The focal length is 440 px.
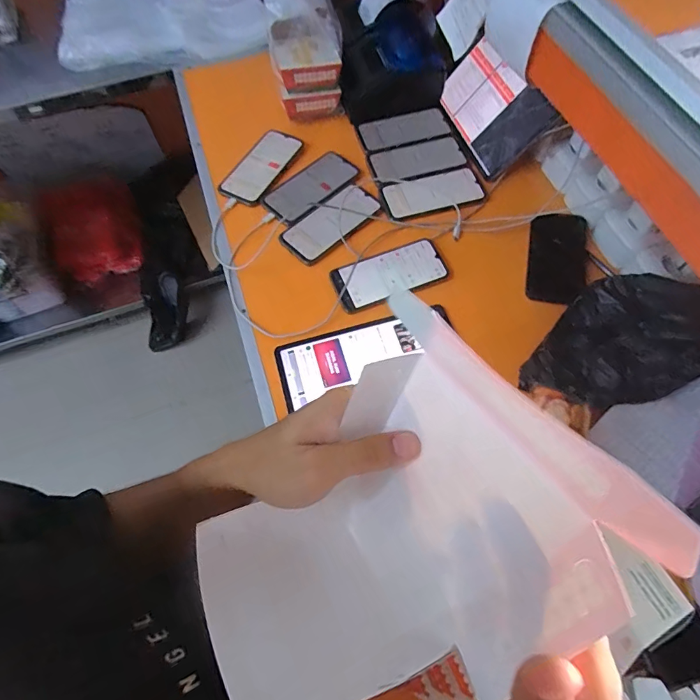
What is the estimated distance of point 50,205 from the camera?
4.923 ft

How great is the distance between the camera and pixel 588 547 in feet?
0.57

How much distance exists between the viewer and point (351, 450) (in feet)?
0.81

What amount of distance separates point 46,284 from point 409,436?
5.289 feet

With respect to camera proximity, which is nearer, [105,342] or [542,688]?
[542,688]

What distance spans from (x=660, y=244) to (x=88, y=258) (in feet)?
5.62

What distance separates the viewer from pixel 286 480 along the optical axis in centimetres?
24.6

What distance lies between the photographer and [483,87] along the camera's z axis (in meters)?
0.76

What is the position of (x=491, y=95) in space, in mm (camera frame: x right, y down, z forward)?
(243, -436, 747)

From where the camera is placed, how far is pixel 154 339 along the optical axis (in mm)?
1558

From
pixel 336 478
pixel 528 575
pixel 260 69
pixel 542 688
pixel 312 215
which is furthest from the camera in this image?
pixel 260 69

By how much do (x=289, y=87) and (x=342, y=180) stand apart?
0.19m

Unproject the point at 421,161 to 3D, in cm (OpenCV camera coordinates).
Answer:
(12.4, -32.8, 75.9)

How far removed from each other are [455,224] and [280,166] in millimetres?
323

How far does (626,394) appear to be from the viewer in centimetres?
53.6

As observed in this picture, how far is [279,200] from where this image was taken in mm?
739

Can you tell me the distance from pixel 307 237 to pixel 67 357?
4.126 ft

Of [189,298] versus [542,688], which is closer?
[542,688]

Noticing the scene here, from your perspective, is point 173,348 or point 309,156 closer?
point 309,156

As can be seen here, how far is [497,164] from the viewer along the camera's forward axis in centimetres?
73.4

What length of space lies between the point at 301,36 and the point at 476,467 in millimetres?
835

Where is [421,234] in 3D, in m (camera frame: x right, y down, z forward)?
(0.114, -0.184, 0.698)

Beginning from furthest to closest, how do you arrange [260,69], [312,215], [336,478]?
[260,69], [312,215], [336,478]
